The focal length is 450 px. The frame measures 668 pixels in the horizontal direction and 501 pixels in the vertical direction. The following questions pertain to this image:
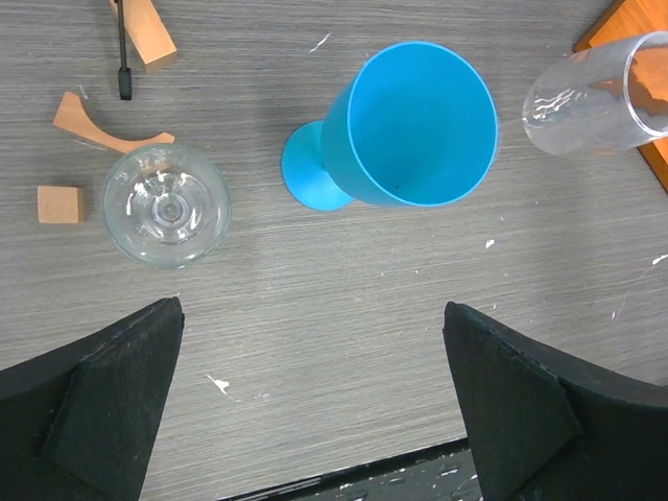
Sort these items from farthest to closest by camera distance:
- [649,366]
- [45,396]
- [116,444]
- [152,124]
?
[649,366] → [152,124] → [116,444] → [45,396]

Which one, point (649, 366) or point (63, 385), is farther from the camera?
point (649, 366)

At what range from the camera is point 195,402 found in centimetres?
36.1

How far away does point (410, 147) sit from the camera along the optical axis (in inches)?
11.83

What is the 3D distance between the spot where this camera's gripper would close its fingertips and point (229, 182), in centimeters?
23.3

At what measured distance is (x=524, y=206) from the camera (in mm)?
453

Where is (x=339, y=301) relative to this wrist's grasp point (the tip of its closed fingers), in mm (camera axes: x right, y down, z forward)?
(13, 25, 246)

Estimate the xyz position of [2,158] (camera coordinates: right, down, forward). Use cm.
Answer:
(-23.2, -6.5, 30.5)

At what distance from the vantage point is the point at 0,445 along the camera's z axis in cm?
6.2

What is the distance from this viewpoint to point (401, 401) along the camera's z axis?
1.388ft

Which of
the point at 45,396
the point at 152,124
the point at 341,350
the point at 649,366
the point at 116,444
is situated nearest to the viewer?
the point at 45,396

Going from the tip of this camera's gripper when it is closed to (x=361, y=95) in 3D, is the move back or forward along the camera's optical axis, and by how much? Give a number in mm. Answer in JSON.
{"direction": "forward", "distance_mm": 127}

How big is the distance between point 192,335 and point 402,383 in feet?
0.645

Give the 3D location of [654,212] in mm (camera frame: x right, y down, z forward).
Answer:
(359, -43, 513)

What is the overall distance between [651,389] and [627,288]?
511 mm

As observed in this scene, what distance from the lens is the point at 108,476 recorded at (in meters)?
0.095

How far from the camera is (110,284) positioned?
1.095 feet

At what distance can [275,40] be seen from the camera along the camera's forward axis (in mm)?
361

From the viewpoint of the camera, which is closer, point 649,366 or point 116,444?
point 116,444

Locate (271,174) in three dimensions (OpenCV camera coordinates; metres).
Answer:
(-0.051, -0.062, 0.368)

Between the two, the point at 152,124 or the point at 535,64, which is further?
the point at 535,64

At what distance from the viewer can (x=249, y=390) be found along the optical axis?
375 millimetres

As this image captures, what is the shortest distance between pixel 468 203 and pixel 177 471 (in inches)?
13.64

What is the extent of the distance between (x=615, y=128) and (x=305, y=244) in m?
0.231

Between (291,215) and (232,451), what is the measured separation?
0.204 meters

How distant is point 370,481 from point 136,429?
361mm

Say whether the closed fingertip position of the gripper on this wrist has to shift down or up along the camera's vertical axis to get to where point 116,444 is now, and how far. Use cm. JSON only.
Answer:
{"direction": "down", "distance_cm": 2.5}
